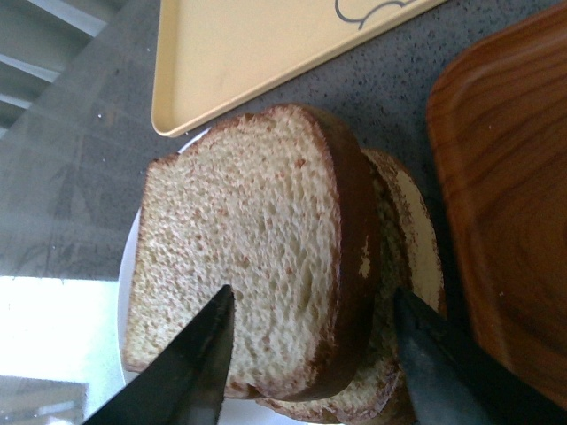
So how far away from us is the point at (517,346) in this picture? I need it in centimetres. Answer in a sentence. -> The point at (517,346) appears at a camera distance of 13 centimeters.
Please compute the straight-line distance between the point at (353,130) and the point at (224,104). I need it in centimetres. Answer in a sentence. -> Measured point to point, the point at (353,130) and the point at (224,104) are 11 centimeters apart.
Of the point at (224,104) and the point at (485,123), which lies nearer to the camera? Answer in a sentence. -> Measured from the camera, the closer of the point at (224,104) and the point at (485,123) is the point at (485,123).
